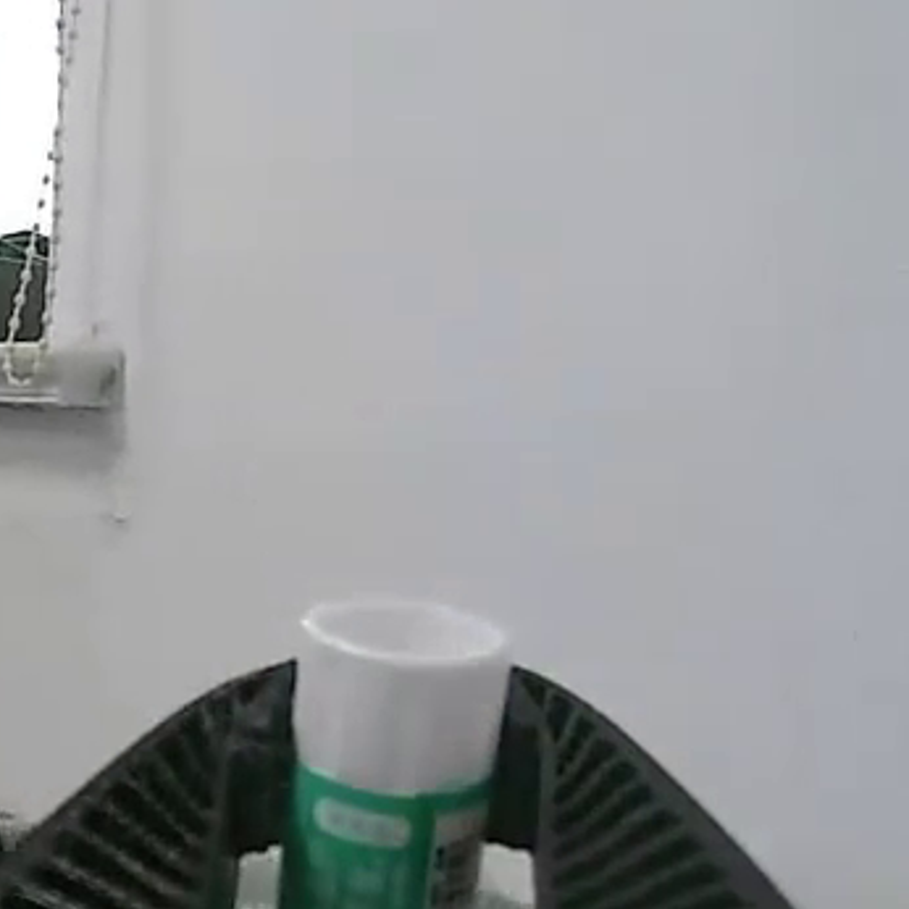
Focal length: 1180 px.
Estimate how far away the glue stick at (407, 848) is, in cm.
11.5
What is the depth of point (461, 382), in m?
0.49
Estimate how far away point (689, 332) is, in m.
0.43
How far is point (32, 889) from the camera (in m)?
0.09
